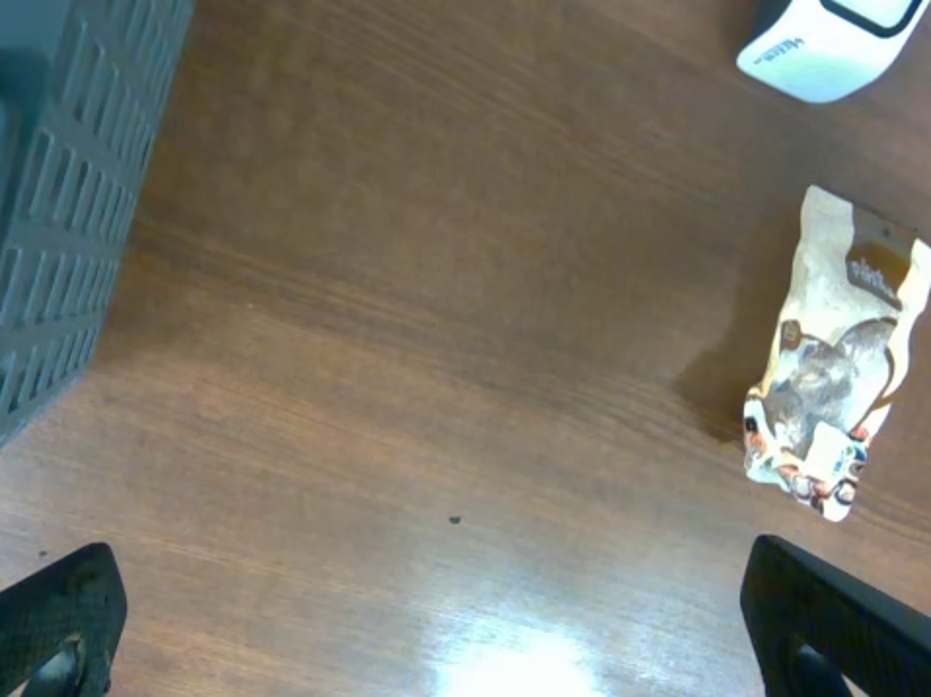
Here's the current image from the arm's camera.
If you measured the snack packet with a tape, what would you get along its longest side?
1. 224 millimeters 2. 1048 millimeters 3. 485 millimeters 4. 2269 millimeters

1. 224 millimeters

Roughly how far is the white scanner at 828,45 from the snack packet at 819,400 in the actual scene?
1. 114 millimeters 2. 543 millimeters 3. 249 millimeters

3. 249 millimeters

